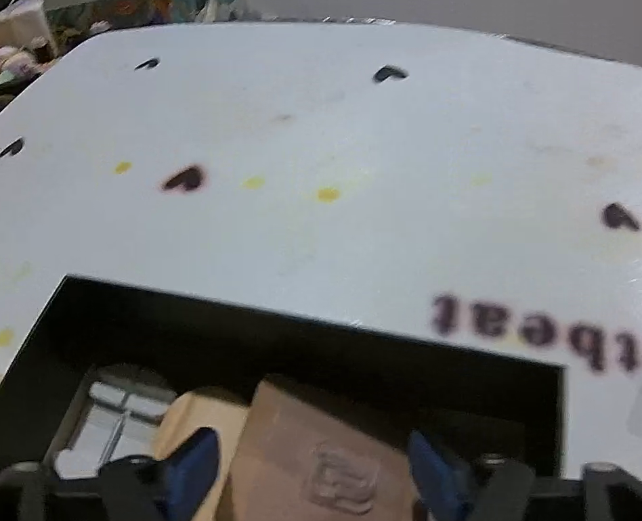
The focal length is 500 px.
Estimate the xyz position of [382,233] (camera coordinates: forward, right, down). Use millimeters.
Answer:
(285, 35, -15)

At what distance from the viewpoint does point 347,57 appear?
433mm

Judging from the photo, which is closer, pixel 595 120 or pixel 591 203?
pixel 591 203

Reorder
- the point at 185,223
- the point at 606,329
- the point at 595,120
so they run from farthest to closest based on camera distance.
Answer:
the point at 595,120 → the point at 185,223 → the point at 606,329

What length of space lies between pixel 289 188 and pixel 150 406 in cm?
16.8

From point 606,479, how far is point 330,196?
0.823 ft

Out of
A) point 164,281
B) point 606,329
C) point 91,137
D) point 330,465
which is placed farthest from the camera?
point 91,137

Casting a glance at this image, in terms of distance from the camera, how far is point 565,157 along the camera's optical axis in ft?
1.055

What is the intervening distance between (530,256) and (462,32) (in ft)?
0.989

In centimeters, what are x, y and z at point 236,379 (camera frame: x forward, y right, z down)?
(20.4, -3.5, 4.9)

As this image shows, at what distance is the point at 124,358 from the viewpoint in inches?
8.38

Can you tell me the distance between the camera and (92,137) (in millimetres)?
393

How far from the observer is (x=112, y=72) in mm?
479

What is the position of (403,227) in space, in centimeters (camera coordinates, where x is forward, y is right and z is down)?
(28.6, 4.7, -1.9)

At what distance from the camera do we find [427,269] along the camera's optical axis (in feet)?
0.868

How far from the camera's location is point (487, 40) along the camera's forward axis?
1.467 feet

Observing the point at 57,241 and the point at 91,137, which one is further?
the point at 91,137

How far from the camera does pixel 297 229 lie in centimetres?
29.3

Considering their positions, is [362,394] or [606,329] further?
[606,329]

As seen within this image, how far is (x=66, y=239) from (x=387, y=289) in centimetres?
21.3

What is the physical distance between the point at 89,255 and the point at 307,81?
22.9cm

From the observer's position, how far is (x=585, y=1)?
834mm

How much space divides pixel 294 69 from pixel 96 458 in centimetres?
35.6
